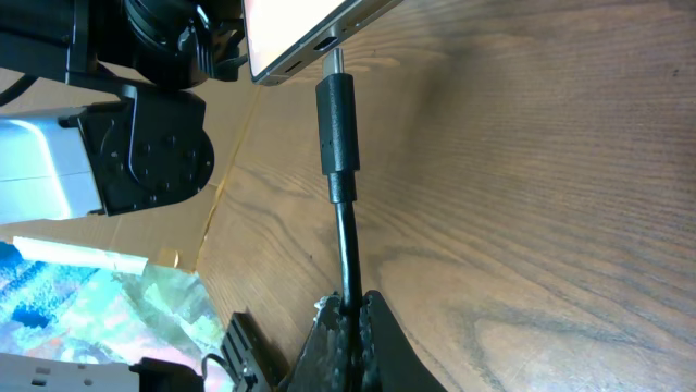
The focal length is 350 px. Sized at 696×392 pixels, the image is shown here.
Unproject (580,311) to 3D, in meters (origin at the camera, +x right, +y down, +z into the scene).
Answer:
(0.130, 0.065, 0.193)

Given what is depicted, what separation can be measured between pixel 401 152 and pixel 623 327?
22.1 centimetres

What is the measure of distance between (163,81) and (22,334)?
0.789 m

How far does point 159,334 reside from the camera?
2.607ft

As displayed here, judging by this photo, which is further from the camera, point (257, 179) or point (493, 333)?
point (257, 179)

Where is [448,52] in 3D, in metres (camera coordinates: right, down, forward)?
(0.100, -0.136, 0.340)

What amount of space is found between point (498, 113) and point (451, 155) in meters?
0.049

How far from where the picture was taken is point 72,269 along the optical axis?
71.2 cm

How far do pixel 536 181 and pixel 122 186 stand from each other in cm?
25.3

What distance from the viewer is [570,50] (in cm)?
24.2

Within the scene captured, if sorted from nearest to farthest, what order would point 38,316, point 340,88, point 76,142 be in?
point 340,88 < point 76,142 < point 38,316

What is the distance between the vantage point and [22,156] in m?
0.167

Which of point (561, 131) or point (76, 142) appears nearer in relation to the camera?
point (76, 142)

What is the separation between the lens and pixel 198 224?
0.811 meters

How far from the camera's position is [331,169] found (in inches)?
3.67

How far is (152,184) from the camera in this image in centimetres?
19.5

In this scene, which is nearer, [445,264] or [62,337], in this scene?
[445,264]

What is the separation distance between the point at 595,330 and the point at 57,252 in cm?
86.8

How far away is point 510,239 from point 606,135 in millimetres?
84

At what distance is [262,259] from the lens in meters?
0.536

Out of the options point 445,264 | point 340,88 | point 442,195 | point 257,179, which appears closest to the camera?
point 340,88

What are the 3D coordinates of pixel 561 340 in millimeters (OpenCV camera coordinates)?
(122, 82, 196)

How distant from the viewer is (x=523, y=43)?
275 millimetres
